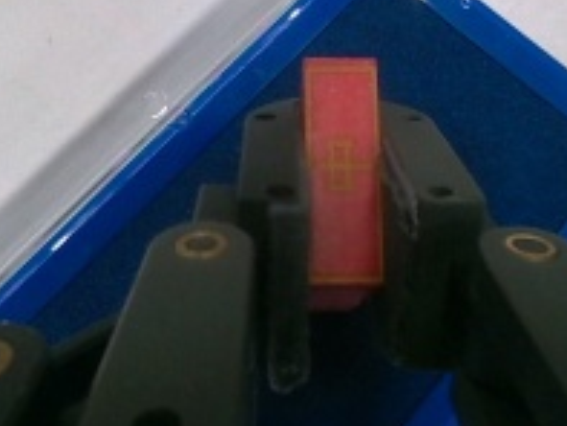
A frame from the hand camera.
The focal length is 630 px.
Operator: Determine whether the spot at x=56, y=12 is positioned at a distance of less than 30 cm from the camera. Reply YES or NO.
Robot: YES
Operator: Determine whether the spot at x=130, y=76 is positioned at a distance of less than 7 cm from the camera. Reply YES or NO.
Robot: NO
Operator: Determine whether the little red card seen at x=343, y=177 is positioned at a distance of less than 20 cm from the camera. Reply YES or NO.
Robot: YES
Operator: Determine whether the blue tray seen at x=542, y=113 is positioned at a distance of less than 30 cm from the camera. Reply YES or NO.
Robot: YES
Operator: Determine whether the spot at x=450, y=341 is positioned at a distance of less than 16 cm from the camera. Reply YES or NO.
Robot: YES
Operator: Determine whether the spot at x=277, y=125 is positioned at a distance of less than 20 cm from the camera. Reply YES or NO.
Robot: YES
